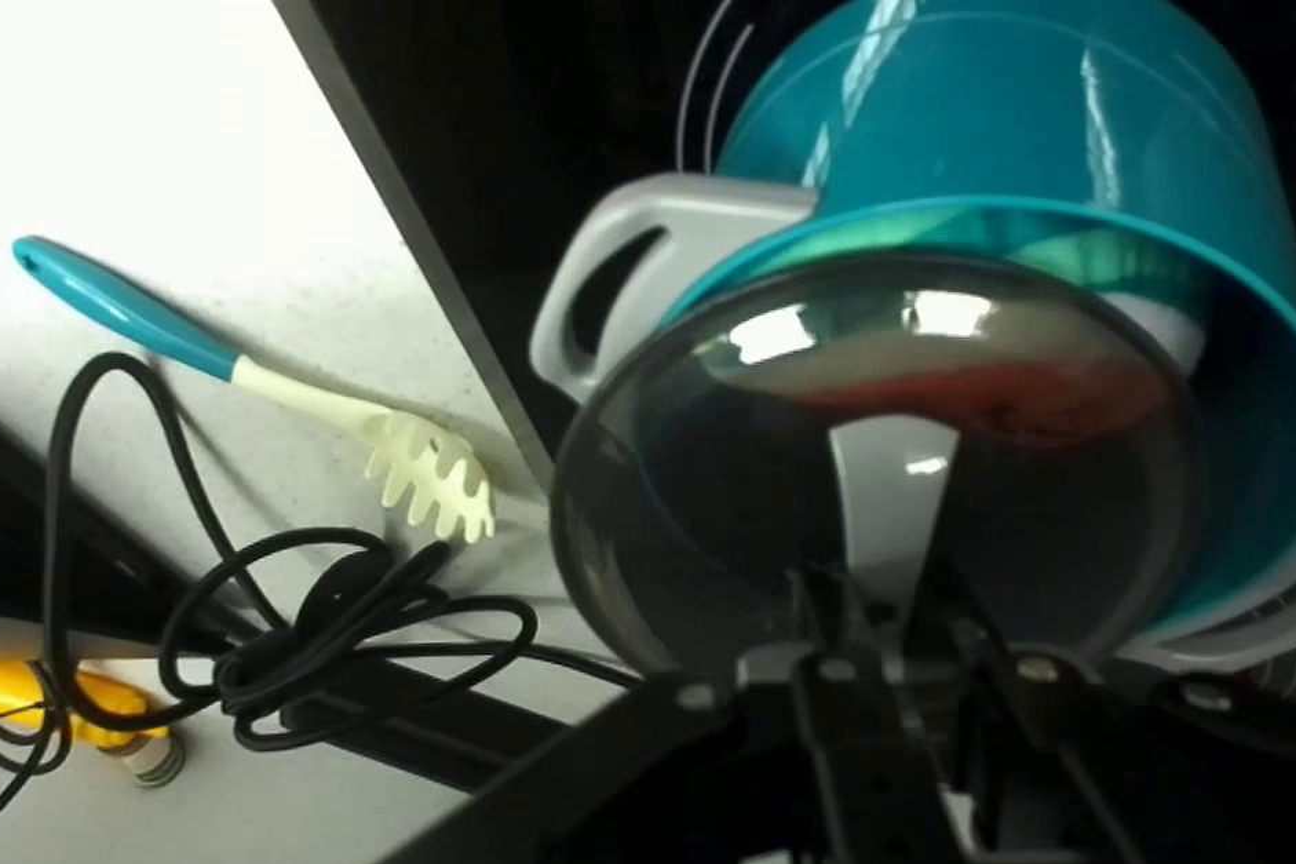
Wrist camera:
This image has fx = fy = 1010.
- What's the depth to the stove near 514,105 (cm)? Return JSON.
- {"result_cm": 22.7}
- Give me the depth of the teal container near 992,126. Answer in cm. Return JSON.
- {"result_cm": 13.7}
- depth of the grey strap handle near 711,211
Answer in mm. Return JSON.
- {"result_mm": 135}
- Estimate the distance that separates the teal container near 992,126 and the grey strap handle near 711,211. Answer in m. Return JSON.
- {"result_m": 0.040}
